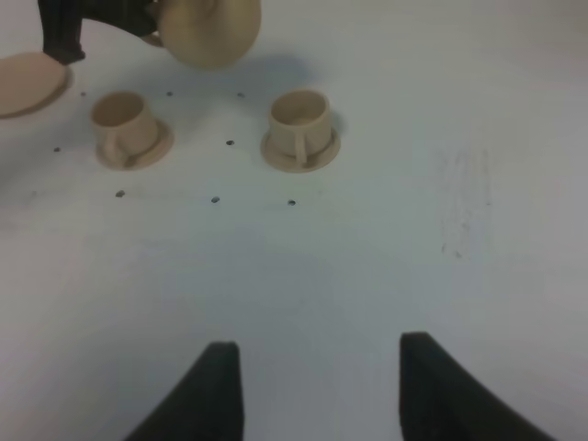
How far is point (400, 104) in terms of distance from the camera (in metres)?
0.55

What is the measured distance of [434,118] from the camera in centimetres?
53.4

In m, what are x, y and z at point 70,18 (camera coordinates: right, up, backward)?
(-0.175, 0.163, -0.443)

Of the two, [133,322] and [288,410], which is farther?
[133,322]

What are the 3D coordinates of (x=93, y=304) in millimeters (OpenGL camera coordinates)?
(-154, -62, -432)

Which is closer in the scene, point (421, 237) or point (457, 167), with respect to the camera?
point (421, 237)

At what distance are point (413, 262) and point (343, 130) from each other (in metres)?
0.17

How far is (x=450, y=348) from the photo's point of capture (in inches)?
14.84

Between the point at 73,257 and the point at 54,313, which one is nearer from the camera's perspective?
the point at 54,313

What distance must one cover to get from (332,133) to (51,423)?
0.33 m

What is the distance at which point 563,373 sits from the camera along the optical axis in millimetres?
358

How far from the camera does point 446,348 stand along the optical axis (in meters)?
0.38

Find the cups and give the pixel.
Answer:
(124, 125)

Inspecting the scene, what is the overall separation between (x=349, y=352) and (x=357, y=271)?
2.71 inches

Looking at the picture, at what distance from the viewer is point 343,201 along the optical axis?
0.48 m

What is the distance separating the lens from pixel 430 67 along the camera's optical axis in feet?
1.93

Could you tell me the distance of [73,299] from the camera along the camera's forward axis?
437mm

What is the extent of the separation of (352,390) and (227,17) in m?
0.30
